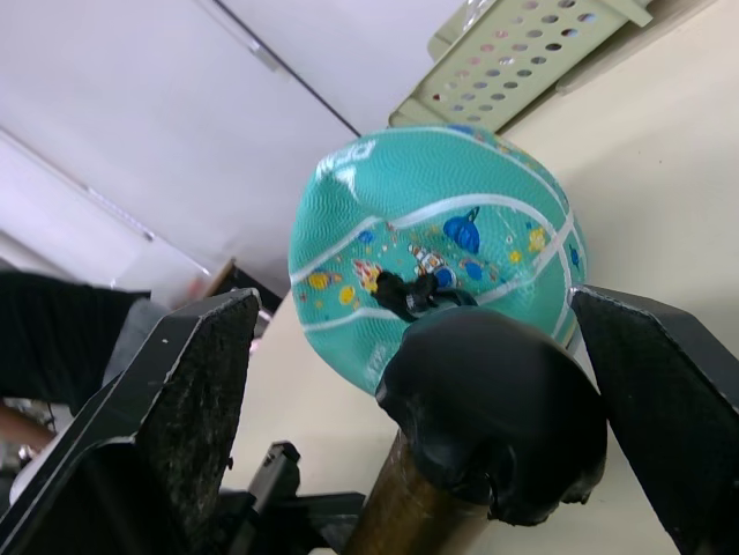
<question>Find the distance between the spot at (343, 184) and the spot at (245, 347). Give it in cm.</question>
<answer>The 3D distance between the spot at (343, 184) and the spot at (245, 347) comes to 17.1 centimetres.</answer>
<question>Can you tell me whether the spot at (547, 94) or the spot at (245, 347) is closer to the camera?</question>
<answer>Between the spot at (547, 94) and the spot at (245, 347), the one that comes first in depth is the spot at (245, 347).</answer>
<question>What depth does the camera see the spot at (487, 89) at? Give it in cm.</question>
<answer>The camera depth at the spot at (487, 89) is 49.1 centimetres.</answer>
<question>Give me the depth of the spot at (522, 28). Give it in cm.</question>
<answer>The spot at (522, 28) is at a depth of 44.3 centimetres.</answer>
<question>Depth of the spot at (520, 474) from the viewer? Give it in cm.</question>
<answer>Relative to the camera, the spot at (520, 474) sits at a depth of 6.4 centimetres.</answer>
